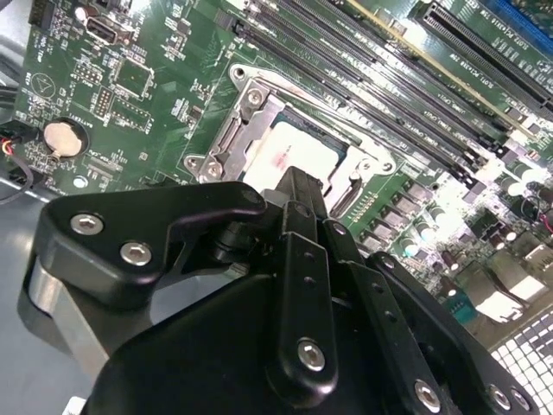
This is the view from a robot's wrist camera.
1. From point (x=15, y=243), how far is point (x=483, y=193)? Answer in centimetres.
25.8
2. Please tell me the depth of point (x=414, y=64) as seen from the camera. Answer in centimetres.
16.6
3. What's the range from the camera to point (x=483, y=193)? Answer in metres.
0.200
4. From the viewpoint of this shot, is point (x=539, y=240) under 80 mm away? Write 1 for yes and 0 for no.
0
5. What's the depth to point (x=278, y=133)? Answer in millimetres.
178
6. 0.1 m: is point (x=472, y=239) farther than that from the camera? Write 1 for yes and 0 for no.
1
